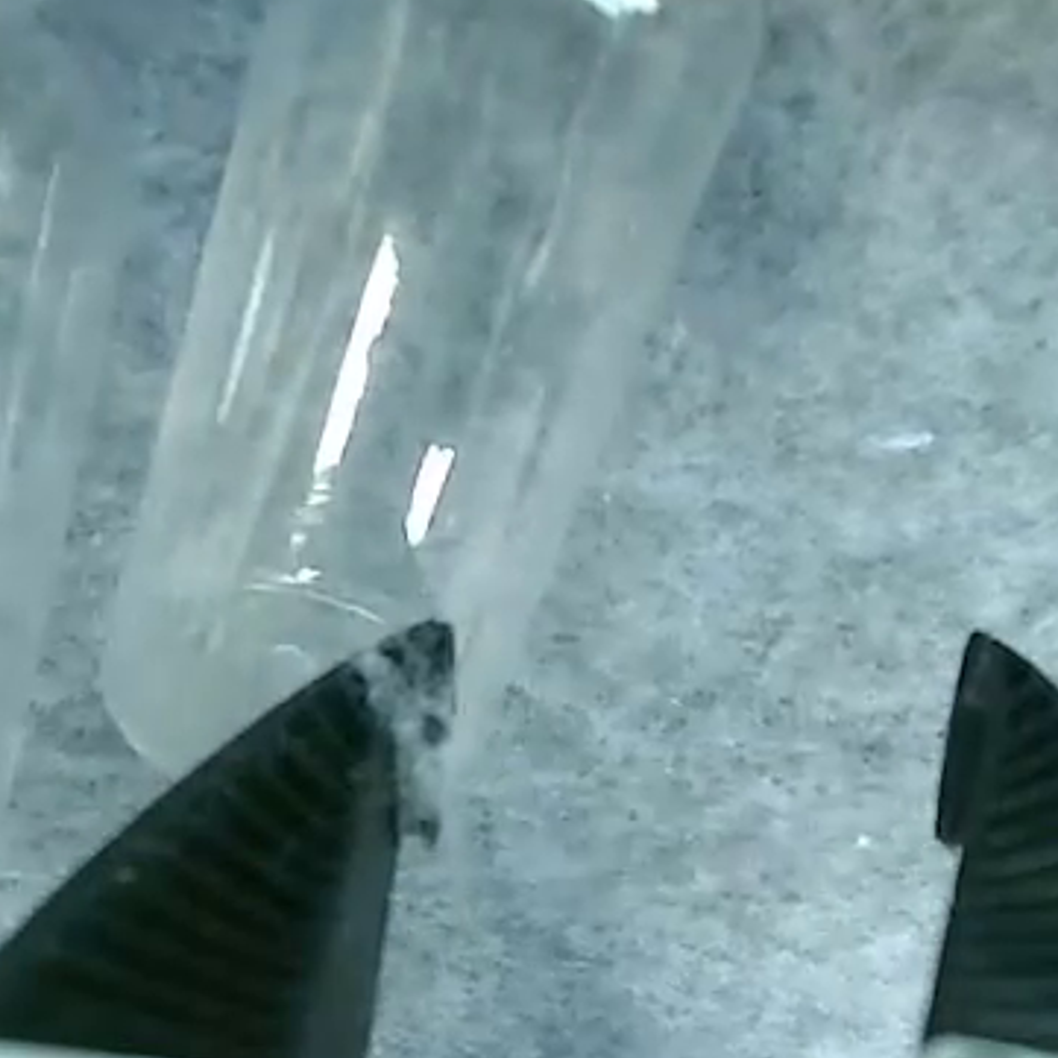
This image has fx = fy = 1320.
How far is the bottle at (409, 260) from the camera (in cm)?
14.6
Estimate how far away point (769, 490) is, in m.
0.16
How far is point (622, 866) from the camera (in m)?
0.18
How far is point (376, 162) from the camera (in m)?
0.14
